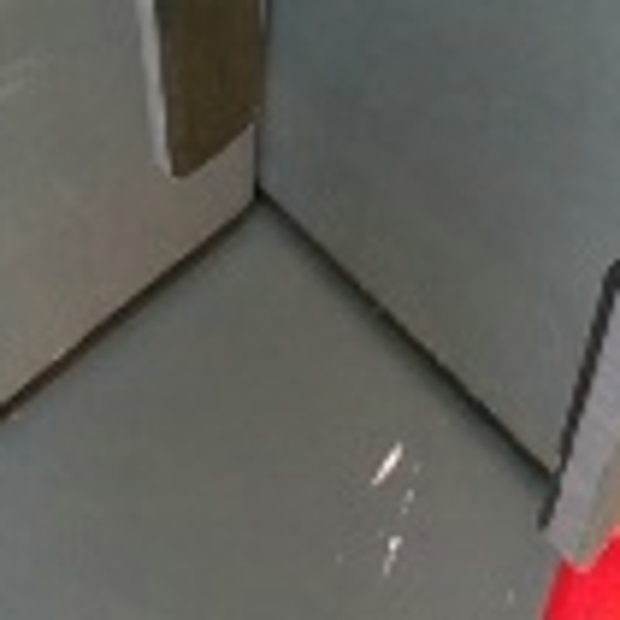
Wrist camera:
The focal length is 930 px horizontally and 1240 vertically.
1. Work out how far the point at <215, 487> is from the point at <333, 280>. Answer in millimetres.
Roughly 96 mm
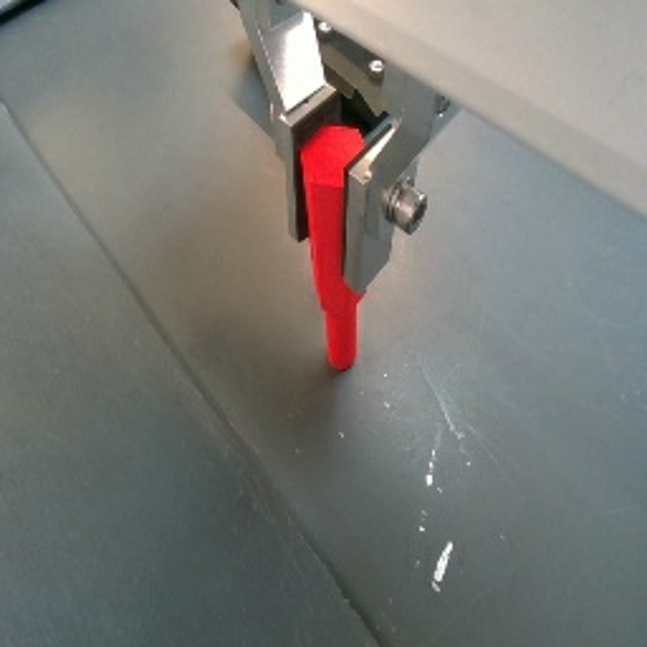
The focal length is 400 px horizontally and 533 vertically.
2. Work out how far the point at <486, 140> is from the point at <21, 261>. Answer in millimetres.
Roughly 276 mm
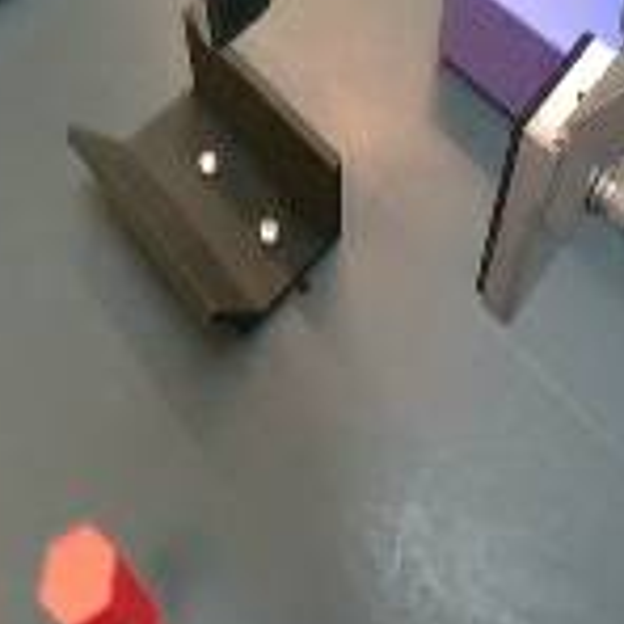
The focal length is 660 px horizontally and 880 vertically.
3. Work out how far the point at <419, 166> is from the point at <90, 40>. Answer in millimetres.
Roughly 221 mm
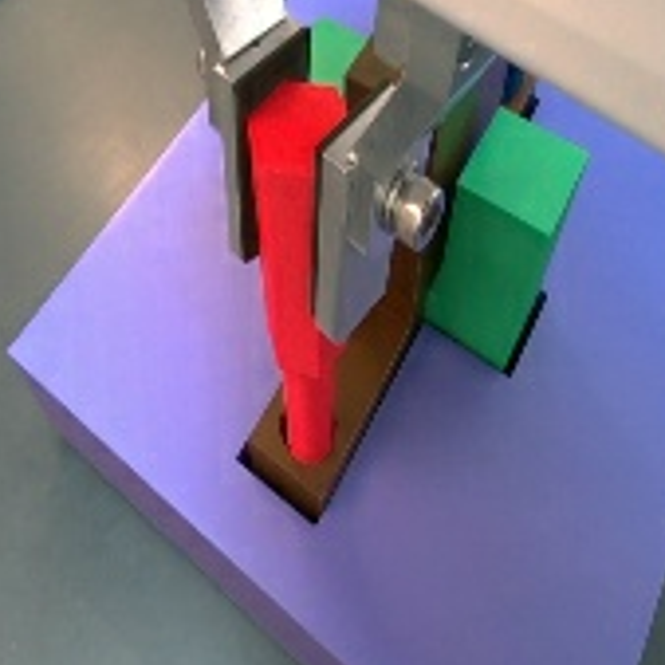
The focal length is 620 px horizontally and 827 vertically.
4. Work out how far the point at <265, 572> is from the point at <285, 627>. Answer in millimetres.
Roughly 21 mm
